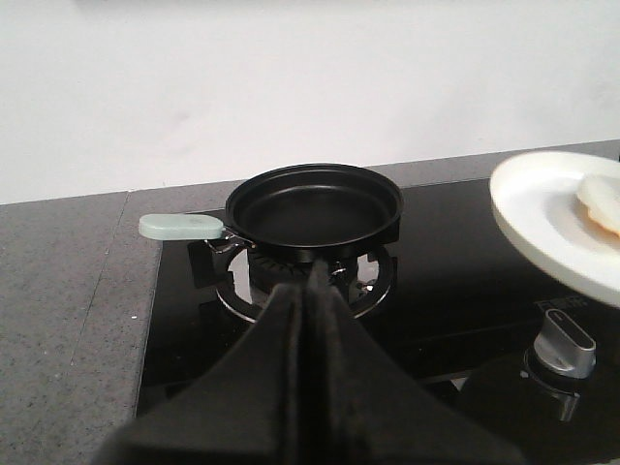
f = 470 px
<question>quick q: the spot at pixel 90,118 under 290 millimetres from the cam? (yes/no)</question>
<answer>No</answer>
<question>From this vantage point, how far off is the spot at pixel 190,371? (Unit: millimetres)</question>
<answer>377 millimetres</answer>
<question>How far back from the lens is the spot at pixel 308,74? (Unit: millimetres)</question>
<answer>659 millimetres</answer>
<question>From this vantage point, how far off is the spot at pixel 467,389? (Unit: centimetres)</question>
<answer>35.2 centimetres</answer>
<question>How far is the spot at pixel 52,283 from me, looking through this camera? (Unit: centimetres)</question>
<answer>49.3 centimetres</answer>
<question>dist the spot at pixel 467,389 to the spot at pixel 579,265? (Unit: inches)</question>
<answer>4.7 inches</answer>
